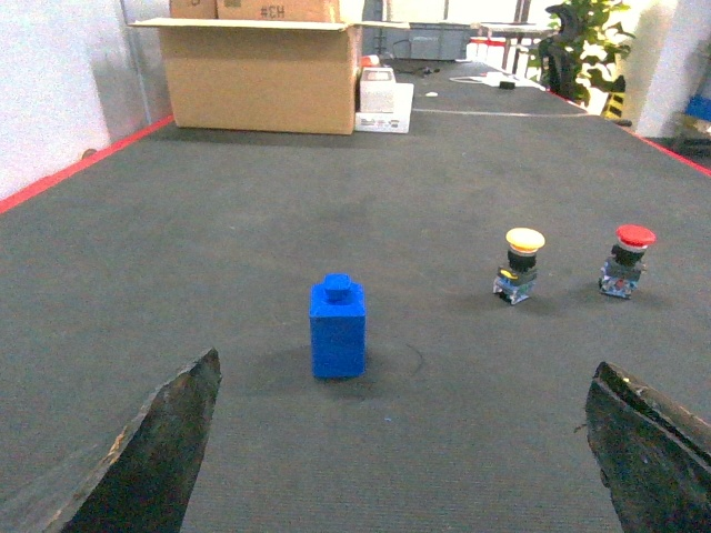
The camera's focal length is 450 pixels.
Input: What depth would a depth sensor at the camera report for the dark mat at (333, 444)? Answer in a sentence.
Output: The dark mat at (333, 444) lies at roughly 0.347 m from the camera.
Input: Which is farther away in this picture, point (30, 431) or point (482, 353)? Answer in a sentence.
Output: Of point (30, 431) and point (482, 353), the camera is farther from point (482, 353).
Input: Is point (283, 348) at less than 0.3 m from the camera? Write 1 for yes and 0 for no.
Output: 0
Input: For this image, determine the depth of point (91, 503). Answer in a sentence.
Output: The camera sees point (91, 503) at a depth of 0.061 m.
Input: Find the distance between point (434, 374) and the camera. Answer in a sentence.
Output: The camera is separated from point (434, 374) by 0.412 m.
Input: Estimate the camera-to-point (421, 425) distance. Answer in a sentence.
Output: The depth of point (421, 425) is 0.364 m.
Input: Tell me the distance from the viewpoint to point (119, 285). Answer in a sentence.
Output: From where the picture was taken, point (119, 285) is about 0.529 m away.
